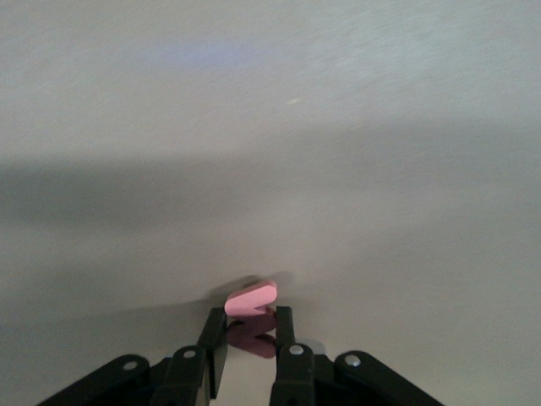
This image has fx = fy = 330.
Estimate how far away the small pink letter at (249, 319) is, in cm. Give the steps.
True size ≈ 3.1 cm
Opposite edges: (249, 352), (251, 286)
Size in the image = √((251 − 249)² + (352 − 286)²) = 66 px
Depth = focal length × true size ÷ size in the image = 330 × 3.1 ÷ 66 = 15.5 cm
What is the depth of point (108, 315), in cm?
16.8
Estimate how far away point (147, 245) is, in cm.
16.0
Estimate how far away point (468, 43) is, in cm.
15.0
